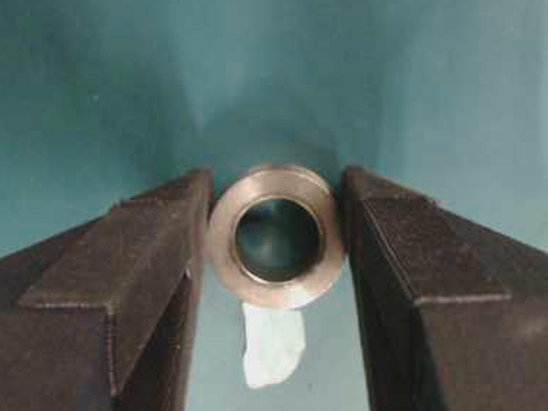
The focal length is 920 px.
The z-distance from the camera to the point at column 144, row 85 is 15 cm.
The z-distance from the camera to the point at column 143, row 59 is 15 cm.
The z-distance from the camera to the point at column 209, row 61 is 15 cm.
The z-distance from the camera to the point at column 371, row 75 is 15 cm.
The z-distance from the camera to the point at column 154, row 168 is 16 cm.
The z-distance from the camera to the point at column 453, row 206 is 16 cm.
